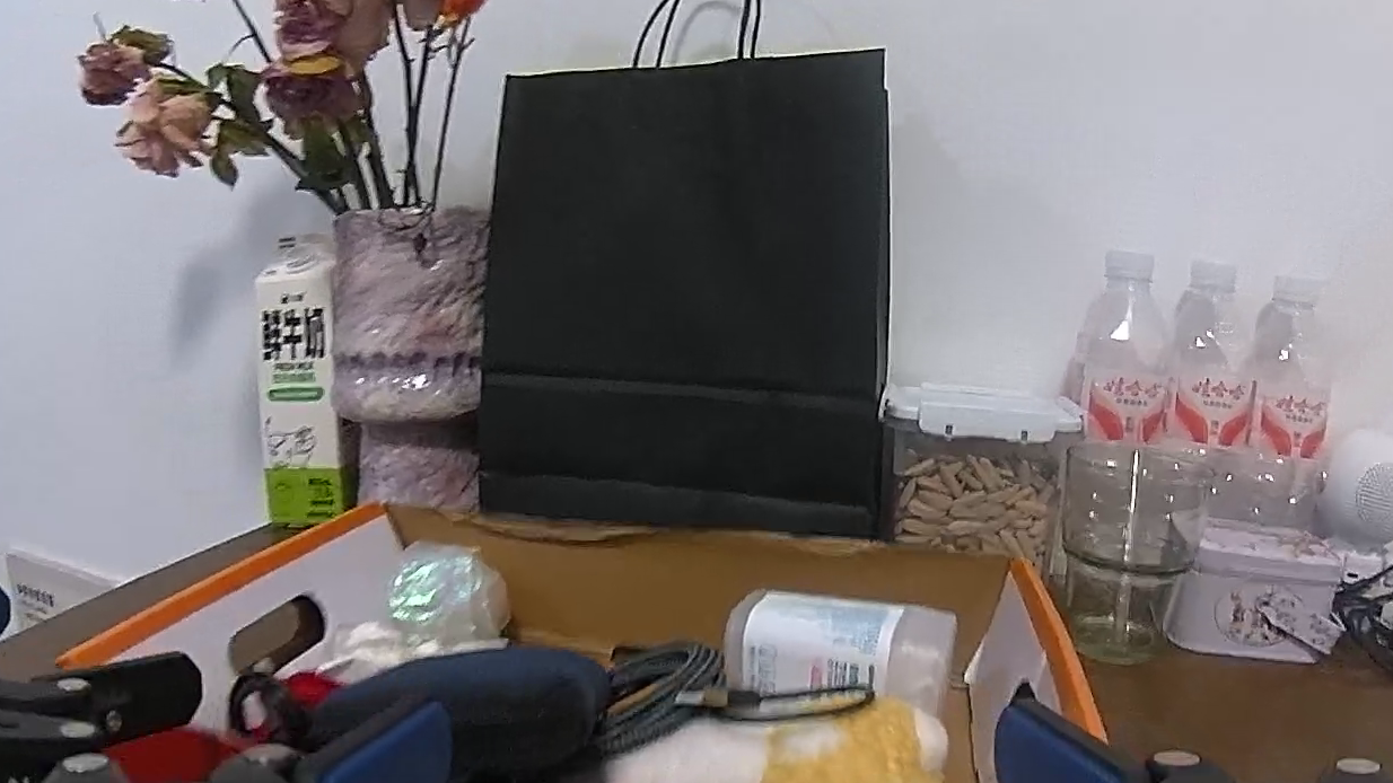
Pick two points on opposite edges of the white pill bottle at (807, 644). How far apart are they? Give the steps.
True span ≈ 8.6 cm
Edges: (724, 632), (950, 666)
Span in the image = √((950 - 724)² + (666 - 632)²) = 229 px
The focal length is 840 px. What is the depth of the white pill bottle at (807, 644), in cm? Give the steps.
Depth = focal length · true span / span in the image = 840 · 8.6 / 229 = 31.5 cm
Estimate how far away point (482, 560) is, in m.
0.427
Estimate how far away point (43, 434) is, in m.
0.858
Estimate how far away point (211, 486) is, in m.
0.777
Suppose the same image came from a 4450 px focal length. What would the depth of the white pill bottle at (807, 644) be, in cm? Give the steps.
Depth = focal length · true span / span in the image = 4450 · 8.6 / 229 = 167.1 cm
